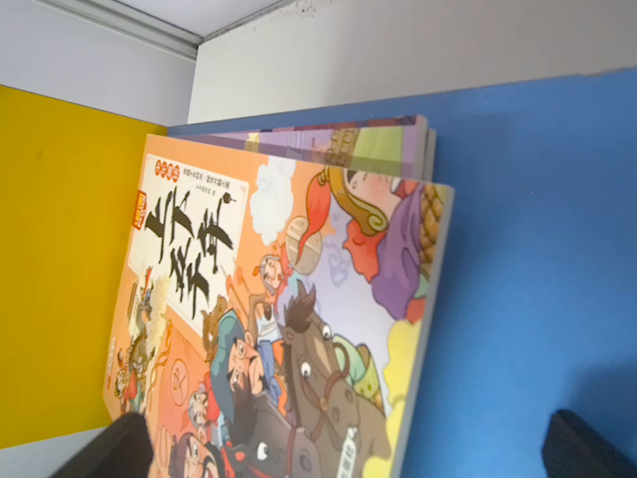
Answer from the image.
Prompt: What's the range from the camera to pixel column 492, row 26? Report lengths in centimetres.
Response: 26.5 cm.

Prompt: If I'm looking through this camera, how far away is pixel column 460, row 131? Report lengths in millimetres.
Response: 120 mm.

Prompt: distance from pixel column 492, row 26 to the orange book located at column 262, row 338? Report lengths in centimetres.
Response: 24.4 cm.

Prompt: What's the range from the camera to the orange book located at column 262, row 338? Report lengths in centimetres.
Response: 15.8 cm.

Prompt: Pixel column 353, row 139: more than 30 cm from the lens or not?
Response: Nope.

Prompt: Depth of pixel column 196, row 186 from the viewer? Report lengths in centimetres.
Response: 21.8 cm.

